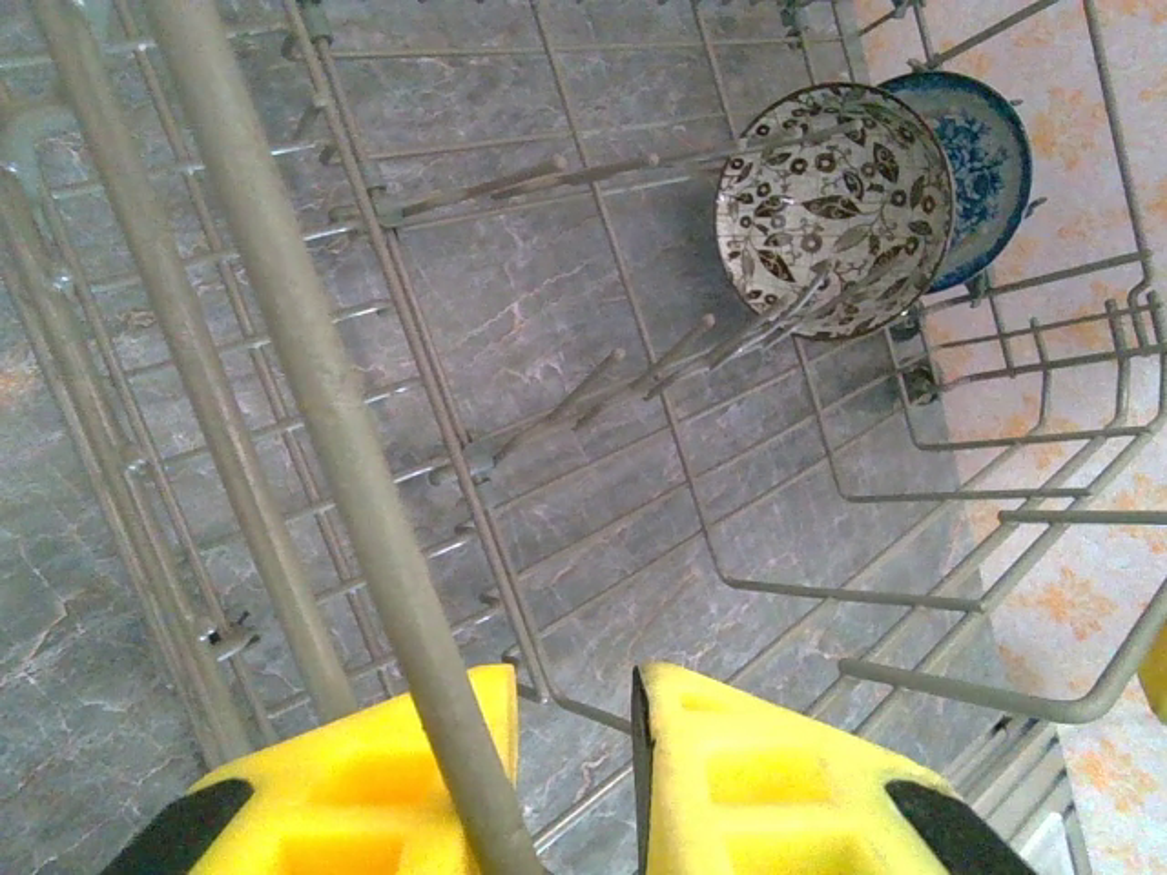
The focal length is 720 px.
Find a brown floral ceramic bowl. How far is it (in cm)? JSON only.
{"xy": [836, 223], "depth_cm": 37.6}
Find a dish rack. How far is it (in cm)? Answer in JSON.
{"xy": [622, 465], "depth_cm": 36.8}
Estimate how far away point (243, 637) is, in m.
0.254
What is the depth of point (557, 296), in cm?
35.6
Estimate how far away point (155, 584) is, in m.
0.241
